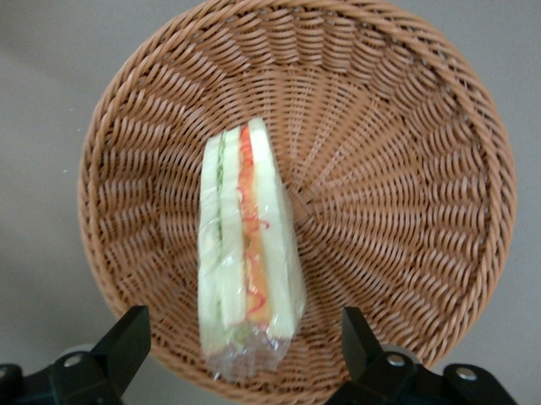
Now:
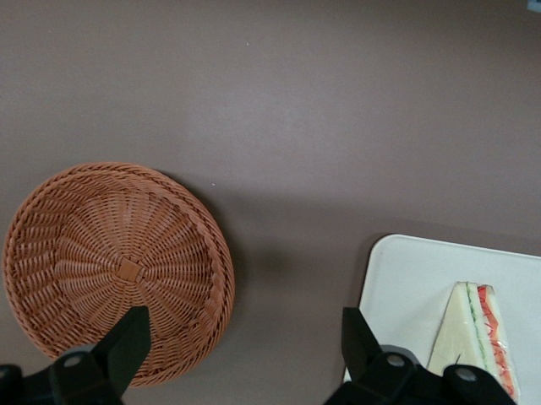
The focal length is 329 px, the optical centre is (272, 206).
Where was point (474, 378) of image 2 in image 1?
on the gripper
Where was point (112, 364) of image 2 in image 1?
on the gripper
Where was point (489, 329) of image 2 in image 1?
out of view
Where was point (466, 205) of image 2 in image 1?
out of view
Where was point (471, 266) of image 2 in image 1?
out of view
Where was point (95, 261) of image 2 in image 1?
hidden
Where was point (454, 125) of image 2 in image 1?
out of view
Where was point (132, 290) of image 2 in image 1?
hidden
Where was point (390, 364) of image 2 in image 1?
on the gripper
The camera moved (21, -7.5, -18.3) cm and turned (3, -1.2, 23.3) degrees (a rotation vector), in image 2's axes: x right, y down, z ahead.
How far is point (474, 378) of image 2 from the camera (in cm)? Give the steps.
Match in image 1: it moves with the camera, so can't triangulate
Estimated depth ≈ 9.3 cm
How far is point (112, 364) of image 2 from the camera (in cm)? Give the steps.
Match in image 1: it moves with the camera, so can't triangulate
Estimated depth ≈ 11.5 cm
